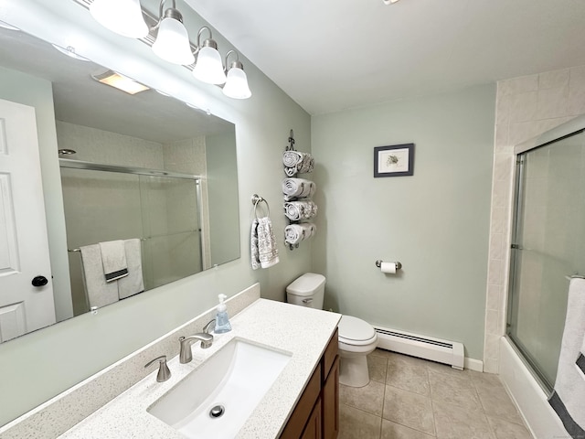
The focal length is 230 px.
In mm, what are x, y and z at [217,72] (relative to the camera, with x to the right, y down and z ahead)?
(-316, -615, 946)

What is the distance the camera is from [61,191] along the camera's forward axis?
637 mm

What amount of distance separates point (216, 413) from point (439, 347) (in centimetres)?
190

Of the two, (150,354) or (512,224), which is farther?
(512,224)

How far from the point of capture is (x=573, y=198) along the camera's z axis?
1.23 meters

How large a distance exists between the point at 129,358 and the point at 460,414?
1952 millimetres

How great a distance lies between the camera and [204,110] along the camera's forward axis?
42.8 inches

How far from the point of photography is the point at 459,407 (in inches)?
59.6

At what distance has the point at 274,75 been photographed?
5.13 ft

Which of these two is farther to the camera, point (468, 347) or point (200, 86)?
point (468, 347)

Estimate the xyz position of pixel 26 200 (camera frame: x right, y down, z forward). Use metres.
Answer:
(-0.68, -0.05, 0.58)

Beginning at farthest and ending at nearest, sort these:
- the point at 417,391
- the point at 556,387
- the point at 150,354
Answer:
1. the point at 417,391
2. the point at 556,387
3. the point at 150,354

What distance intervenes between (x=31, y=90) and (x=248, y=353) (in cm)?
113

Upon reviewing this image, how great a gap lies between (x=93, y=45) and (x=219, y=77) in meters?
0.41

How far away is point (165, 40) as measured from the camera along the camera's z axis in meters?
0.76

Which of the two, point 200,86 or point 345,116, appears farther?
point 345,116

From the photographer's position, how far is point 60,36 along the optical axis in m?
0.65

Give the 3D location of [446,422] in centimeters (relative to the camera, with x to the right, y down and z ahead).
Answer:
(97, 127, 142)

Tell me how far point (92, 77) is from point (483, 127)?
2328 mm

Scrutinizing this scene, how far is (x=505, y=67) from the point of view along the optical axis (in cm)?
148

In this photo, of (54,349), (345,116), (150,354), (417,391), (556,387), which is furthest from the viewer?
(345,116)

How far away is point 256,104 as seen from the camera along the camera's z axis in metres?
1.47

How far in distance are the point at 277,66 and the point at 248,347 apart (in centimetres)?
163
